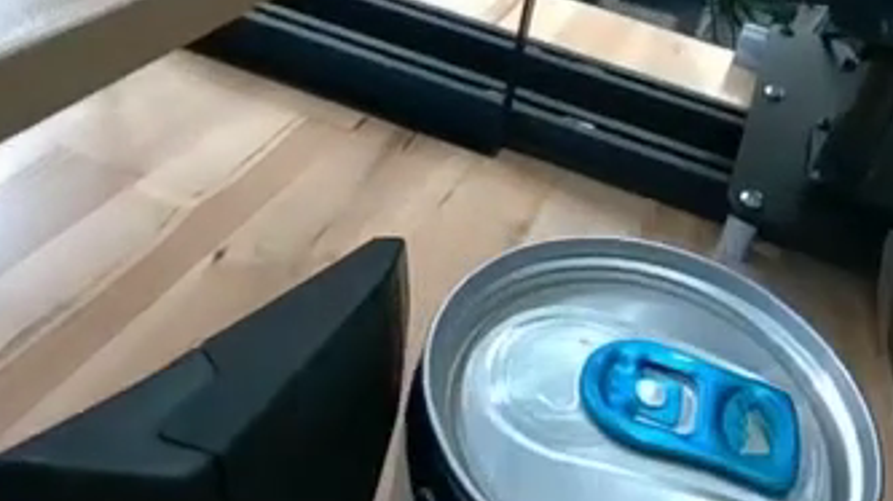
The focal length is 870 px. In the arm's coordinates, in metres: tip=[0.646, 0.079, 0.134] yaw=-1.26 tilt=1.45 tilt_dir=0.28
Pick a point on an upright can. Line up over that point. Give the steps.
Upright can: at (652, 419)
Going straight down, the gripper lands at: (641, 280)
Offset right in the image ≈ 0.001 m
Offset up in the image ≈ -0.021 m
Image right, in the arm's axes = (cos(yaw), sin(yaw)) = (cos(-1.26), sin(-1.26)) = (0.306, -0.952)
Image up, in the arm's axes = (-sin(yaw), cos(yaw)) = (0.952, 0.306)
Move = offset right * image right + offset up * image up = 0.001 * (0.306, -0.952) + (-0.021) * (0.952, 0.306) = (-0.020, -0.007) m
Target = tip + move = (0.646, 0.079) + (-0.020, -0.007) = (0.626, 0.072) m
Distance to move = sqrt((-0.020)^2 + (-0.007)^2) = 0.021 m
Already lined up (within 0.02 m)? 0.021 >= 0.02, so no
